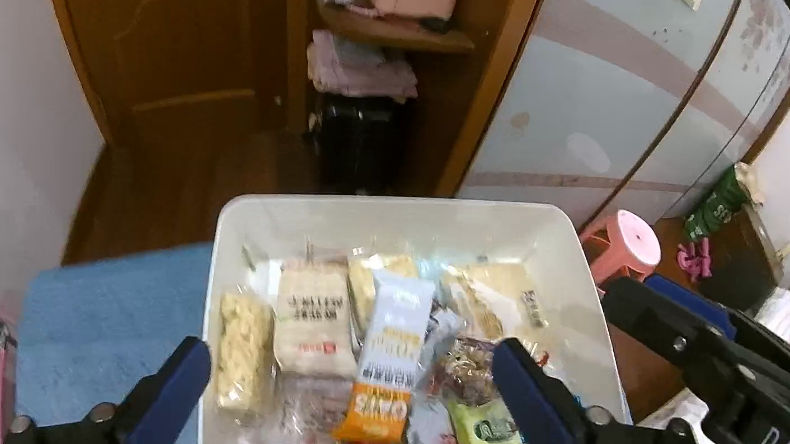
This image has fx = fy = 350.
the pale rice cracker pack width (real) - 6 centimeters
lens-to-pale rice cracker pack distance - 25 centimeters
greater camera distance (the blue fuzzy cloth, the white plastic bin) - the blue fuzzy cloth
